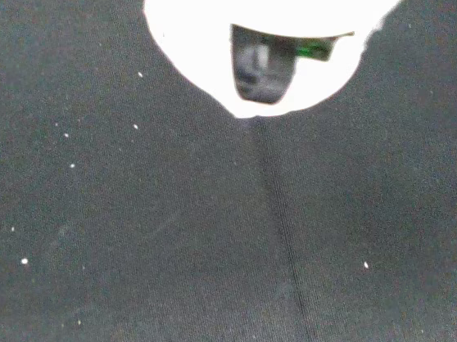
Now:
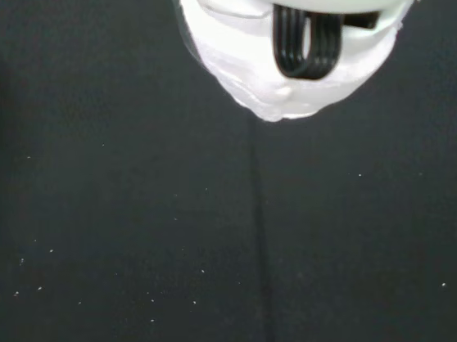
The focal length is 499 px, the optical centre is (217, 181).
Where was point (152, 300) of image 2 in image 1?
[68, 134]
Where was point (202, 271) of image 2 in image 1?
[141, 74]
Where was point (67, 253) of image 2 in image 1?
out of view
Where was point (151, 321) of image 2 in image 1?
[73, 166]
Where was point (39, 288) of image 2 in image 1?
out of view
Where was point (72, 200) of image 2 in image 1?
out of view
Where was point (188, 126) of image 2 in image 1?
out of view
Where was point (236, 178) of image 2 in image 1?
out of view
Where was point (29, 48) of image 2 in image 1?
out of view
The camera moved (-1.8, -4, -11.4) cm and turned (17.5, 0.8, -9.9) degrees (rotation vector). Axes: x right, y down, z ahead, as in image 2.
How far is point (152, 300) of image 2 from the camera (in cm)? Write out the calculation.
Same point in image 1: (68, 134)
Lens distortion: small
Corrected for the turn = (68, 134) rotated by (-17.5, -0.8, 9.9) degrees = (56, 261)
Shift in x = 56 - 152 = -96 px
Pixels from centre = 56 - 217 = -161 px
Depth = (focal length × move right - pixels from centre × move ahead) / shift = (499 × (-1.8) - (-161) × (-11.4)) / (-96) = (-898.2 - 1835.4) / (-96) = -2733.6 / (-96) = 28.5 cm
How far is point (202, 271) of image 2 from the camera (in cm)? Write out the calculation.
Same point in image 1: (141, 74)
Lens distortion: small
Corrected for the turn = (141, 74) rotated by (-17.5, -0.8, 9.9) degrees = (142, 216)
Shift in x = 142 - 202 = -60 px
Pixels from centre = 142 - 217 = -75 px
Depth = (focal length × move right - pixels from centre × move ahead) / shift = (499 × (-1.8) - (-75) × (-11.4)) / (-60) = (-898.2 - 855) / (-60) = -1753.2 / (-60) = 29.2 cm
